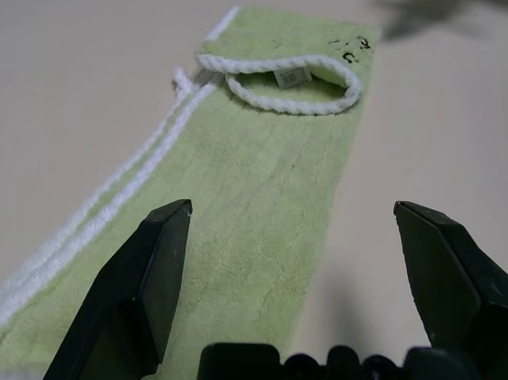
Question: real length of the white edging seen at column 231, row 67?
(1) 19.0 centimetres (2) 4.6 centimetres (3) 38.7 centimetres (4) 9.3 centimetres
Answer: (4) 9.3 centimetres

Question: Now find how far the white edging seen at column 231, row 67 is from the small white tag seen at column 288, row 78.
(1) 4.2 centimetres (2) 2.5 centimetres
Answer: (1) 4.2 centimetres

